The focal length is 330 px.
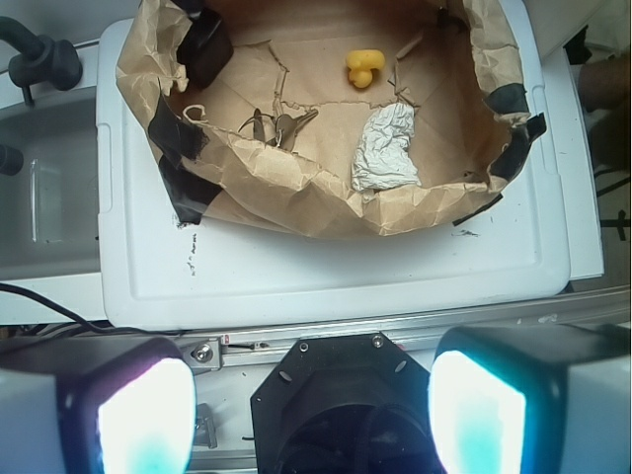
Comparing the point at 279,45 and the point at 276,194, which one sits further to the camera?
the point at 279,45

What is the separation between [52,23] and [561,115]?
52.3 cm

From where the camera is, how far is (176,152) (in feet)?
0.599

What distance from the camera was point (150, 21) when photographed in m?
0.192

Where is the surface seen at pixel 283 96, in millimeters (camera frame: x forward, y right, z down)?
(291, -15, -131)

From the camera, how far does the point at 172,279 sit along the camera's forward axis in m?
0.283

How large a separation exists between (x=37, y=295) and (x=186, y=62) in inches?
10.01

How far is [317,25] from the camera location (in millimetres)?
290

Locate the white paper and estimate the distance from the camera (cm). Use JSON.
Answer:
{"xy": [385, 150], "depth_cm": 24.9}

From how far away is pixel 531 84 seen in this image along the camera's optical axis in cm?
28.7

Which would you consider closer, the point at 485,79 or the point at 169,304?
the point at 485,79

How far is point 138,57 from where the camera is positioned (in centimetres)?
18.9

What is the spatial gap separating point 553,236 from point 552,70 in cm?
16.3

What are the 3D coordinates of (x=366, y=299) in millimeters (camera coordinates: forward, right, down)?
(280, 57, 50)

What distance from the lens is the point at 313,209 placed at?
178 millimetres

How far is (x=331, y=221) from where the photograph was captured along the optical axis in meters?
0.180

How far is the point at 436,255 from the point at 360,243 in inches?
2.66
